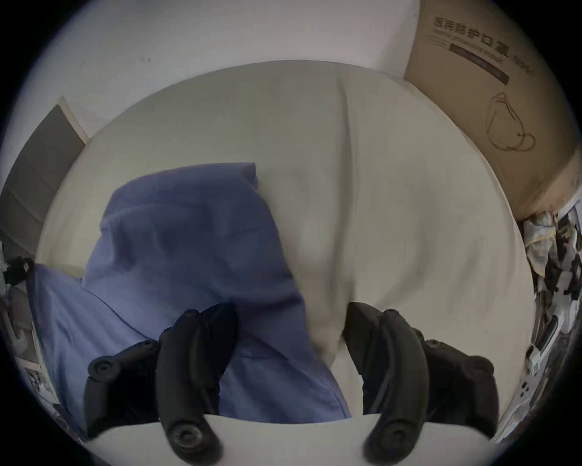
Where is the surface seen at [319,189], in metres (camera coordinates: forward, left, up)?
(0.121, -0.021, 0.032)

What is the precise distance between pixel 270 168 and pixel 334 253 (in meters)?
0.082

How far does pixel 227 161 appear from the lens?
0.450ft

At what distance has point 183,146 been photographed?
155 millimetres

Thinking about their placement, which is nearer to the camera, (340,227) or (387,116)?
(340,227)

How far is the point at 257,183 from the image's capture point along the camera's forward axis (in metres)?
0.126

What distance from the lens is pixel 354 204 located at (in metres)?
0.115

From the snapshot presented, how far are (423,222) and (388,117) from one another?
16.3cm

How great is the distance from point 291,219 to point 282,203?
0.015 metres

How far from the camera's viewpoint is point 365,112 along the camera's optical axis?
0.176m

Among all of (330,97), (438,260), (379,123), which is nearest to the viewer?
(438,260)

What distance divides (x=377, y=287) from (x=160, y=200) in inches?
7.34

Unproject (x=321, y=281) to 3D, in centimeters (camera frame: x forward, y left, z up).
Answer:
(9.7, -1.8, -2.8)

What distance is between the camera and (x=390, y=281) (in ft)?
0.305

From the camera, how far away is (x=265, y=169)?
131mm

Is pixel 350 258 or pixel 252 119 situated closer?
pixel 350 258

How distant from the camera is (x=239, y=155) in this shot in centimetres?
14.0

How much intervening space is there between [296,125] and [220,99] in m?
0.162

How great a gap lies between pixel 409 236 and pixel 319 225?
0.224ft

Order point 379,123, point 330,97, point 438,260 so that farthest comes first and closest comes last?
point 330,97
point 379,123
point 438,260

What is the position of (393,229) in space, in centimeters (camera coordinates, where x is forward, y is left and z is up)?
(10.7, -7.2, 0.3)

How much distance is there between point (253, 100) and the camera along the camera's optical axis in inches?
7.57

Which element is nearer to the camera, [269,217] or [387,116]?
[269,217]
